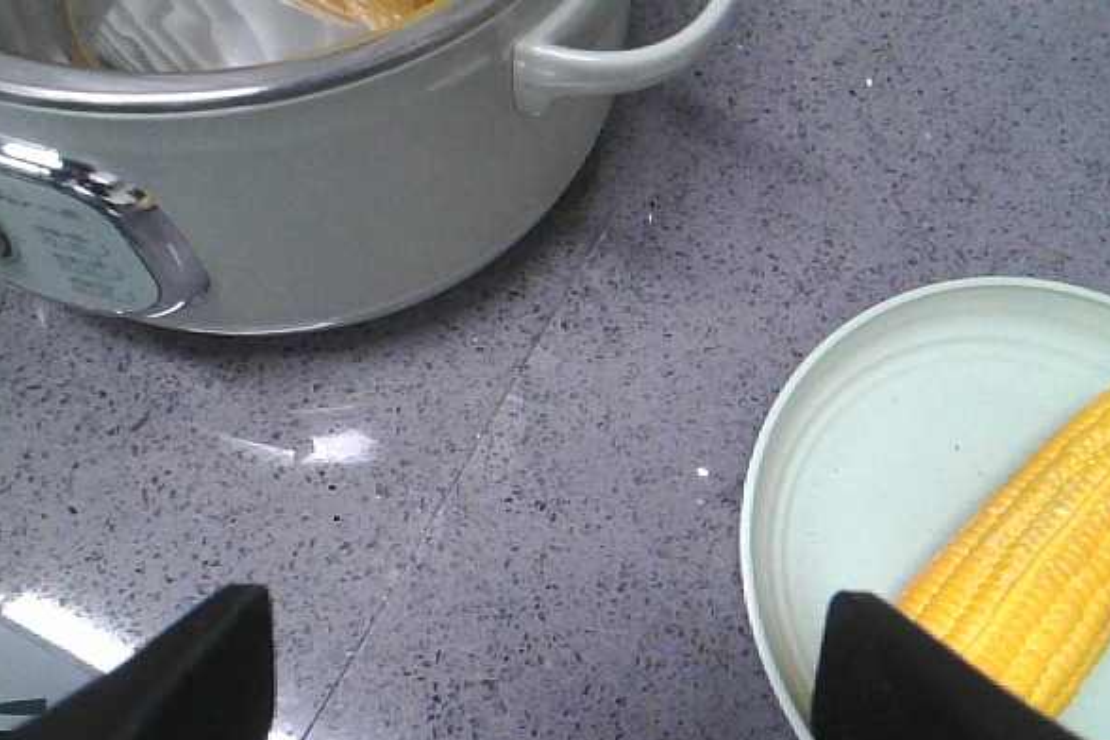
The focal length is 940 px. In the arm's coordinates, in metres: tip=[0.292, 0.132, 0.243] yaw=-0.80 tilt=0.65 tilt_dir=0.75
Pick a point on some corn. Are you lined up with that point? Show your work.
Corn: at (1039, 580)
Spot straight below the gripper: (527, 682)
Error right in the image ~ 0.144 m
Error up in the image ~ 0.030 m
Image right, in the arm's axes = (cos(yaw), sin(yaw)) = (cos(-0.80), sin(-0.80)) = (0.697, -0.717)
Image up, in the arm's axes = (-sin(yaw), cos(yaw)) = (0.717, 0.697)
Move = error right * image right + error up * image up = 0.144 * (0.697, -0.717) + 0.030 * (0.717, 0.697) = (0.122, -0.082) m
New position = tip + move = (0.292, 0.132) + (0.122, -0.082) = (0.414, 0.050) m
Length of the move = sqrt(0.122**2 + (-0.082)**2) = 0.147 m
Lined up (within 0.02 m)? 0.147 >= 0.02, so no
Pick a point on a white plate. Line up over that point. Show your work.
White plate: at (922, 404)
Spot straight below the gripper: (527, 682)
Error right in the image ~ 0.134 m
Error up in the image ~ 0.095 m
Image right, in the arm's axes = (cos(yaw), sin(yaw)) = (cos(-0.80), sin(-0.80)) = (0.697, -0.717)
Image up, in the arm's axes = (-sin(yaw), cos(yaw)) = (0.717, 0.697)
Move = error right * image right + error up * image up = 0.134 * (0.697, -0.717) + 0.095 * (0.717, 0.697) = (0.162, -0.030) m
New position = tip + move = (0.292, 0.132) + (0.162, -0.030) = (0.454, 0.102) m
Length of the move = sqrt(0.162**2 + (-0.030)**2) = 0.165 m
Lined up to begin with (within 0.02 m)? 0.165 >= 0.02, so no
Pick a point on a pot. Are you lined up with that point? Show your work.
Pot: at (314, 178)
Spot straight below the gripper: (527, 682)
Error right in the image ~ -0.055 m
Error up in the image ~ 0.114 m
Image right, in the arm's axes = (cos(yaw), sin(yaw)) = (cos(-0.80), sin(-0.80)) = (0.697, -0.717)
Image up, in the arm's axes = (-sin(yaw), cos(yaw)) = (0.717, 0.697)
Move = error right * image right + error up * image up = -0.055 * (0.697, -0.717) + 0.114 * (0.717, 0.697) = (0.043, 0.119) m
New position = tip + move = (0.292, 0.132) + (0.043, 0.119) = (0.335, 0.251) m
Length of the move = sqrt(0.043**2 + 0.119**2) = 0.127 m
Lined up (within 0.02 m)? 0.127 >= 0.02, so no
